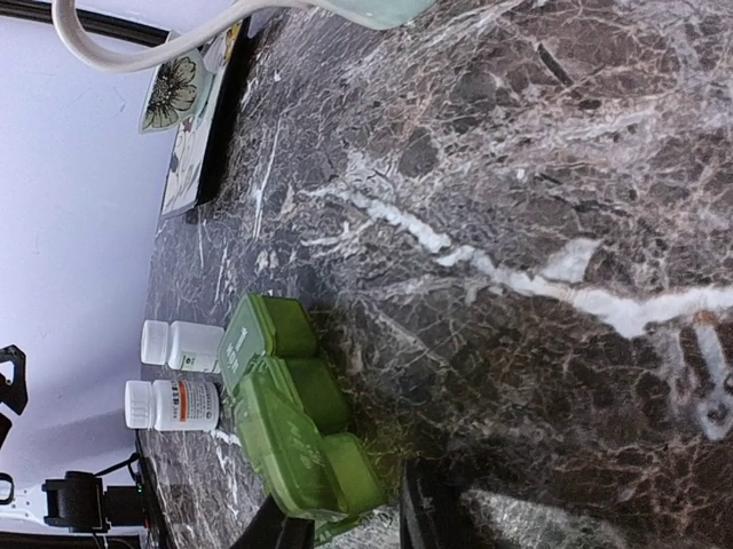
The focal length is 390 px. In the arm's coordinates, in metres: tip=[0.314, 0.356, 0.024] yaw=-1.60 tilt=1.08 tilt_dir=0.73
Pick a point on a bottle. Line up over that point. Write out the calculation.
Bottle: pixel (164, 405)
Spot straight below the gripper: (357, 474)
Error right in the picture ≈ -0.160 m
Error up in the picture ≈ 0.004 m
Picture right, in the arm's axes = (cos(yaw), sin(yaw)) = (cos(-1.60), sin(-1.60)) = (-0.029, -1.000)
Picture up, in the arm's axes = (-sin(yaw), cos(yaw)) = (1.000, -0.029)
Move = error right × picture right + error up × picture up = -0.160 × (-0.029, -1.000) + 0.004 × (1.000, -0.029) = (0.009, 0.160) m
Goal = tip + move = (0.314, 0.356) + (0.009, 0.160) = (0.323, 0.516) m
Distance to move = √(0.009² + 0.160²) = 0.160 m
Lined up before the move (within 0.02 m)? 0.160 ≥ 0.02, so no
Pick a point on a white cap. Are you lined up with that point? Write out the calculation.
White cap: pixel (154, 345)
Spot straight below the gripper: (357, 474)
Error right in the picture ≈ -0.149 m
Error up in the picture ≈ 0.039 m
Picture right, in the arm's axes = (cos(yaw), sin(yaw)) = (cos(-1.60), sin(-1.60)) = (-0.029, -1.000)
Picture up, in the arm's axes = (-sin(yaw), cos(yaw)) = (1.000, -0.029)
Move = error right × picture right + error up × picture up = -0.149 × (-0.029, -1.000) + 0.039 × (1.000, -0.029) = (0.043, 0.148) m
Goal = tip + move = (0.314, 0.356) + (0.043, 0.148) = (0.357, 0.504) m
Distance to move = √(0.043² + 0.148²) = 0.154 m
Lined up (within 0.02 m)? 0.154 ≥ 0.02, so no
